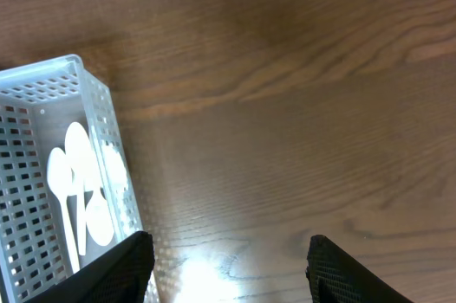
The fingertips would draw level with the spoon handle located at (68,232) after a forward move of 8.2 in.
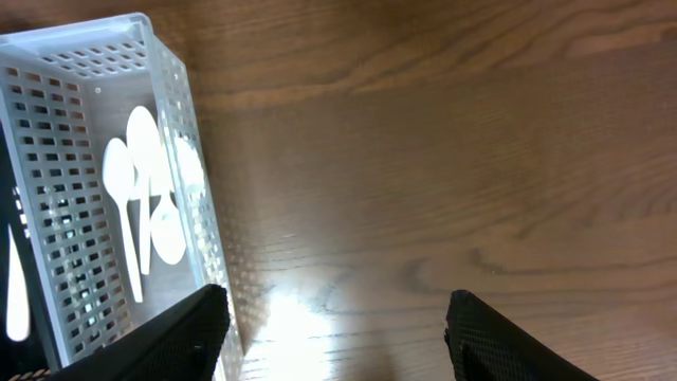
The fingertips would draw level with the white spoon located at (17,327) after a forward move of 7.1 in.
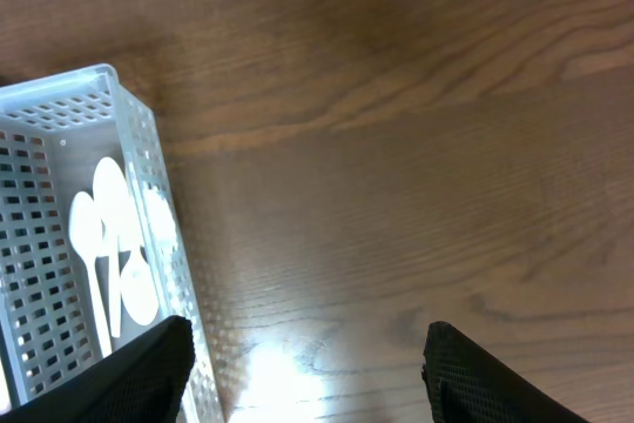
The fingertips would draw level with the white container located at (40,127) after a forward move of 10.4 in.
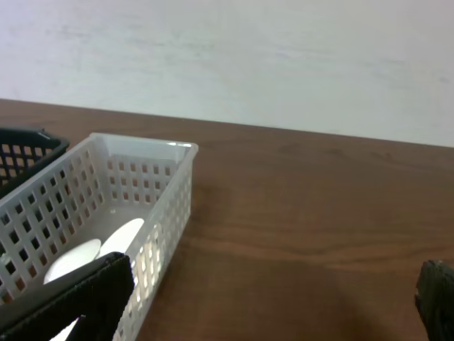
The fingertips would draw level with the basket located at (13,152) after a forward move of 9.4 in.
